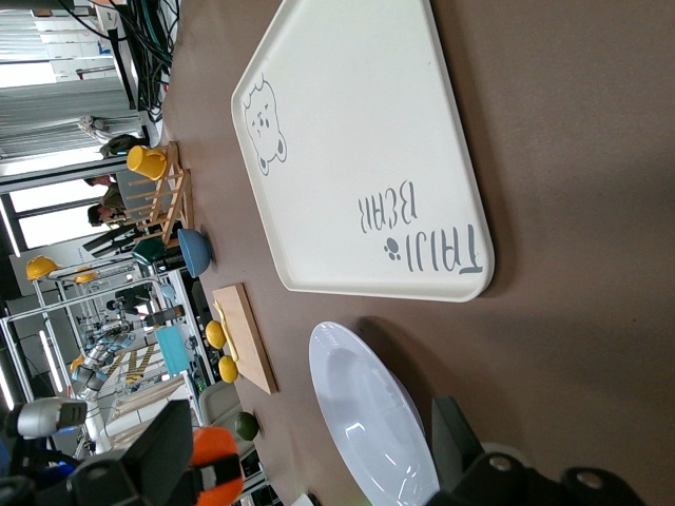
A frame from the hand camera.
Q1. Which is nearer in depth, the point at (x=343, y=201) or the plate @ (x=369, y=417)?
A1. point at (x=343, y=201)

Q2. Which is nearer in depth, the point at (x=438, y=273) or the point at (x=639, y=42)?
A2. point at (x=639, y=42)

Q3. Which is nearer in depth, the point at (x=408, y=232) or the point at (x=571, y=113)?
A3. point at (x=571, y=113)

